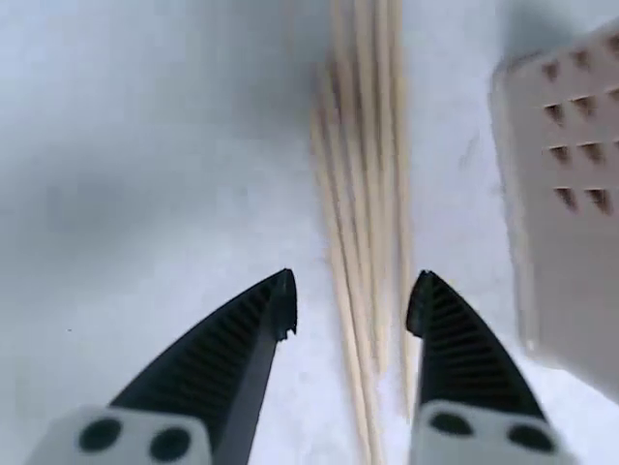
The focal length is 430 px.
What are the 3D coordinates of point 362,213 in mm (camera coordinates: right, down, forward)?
(20, -9, 199)

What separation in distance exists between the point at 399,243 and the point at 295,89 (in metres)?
0.084

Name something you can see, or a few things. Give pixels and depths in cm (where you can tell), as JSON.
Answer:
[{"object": "table", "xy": [145, 135], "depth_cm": 18.3}, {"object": "basket", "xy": [570, 193]}]

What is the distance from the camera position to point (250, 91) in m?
0.188

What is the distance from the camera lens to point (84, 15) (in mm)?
176

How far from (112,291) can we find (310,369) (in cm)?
9.3

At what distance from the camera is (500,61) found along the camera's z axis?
205mm

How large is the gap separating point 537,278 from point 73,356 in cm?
21.0

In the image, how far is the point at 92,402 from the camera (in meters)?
0.185

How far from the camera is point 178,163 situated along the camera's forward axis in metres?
0.185

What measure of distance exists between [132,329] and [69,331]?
25 mm

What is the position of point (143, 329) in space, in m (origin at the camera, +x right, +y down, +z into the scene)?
(-0.075, 0.041, 0.187)

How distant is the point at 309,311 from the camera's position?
198 mm

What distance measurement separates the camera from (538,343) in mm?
215

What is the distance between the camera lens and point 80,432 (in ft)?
0.242
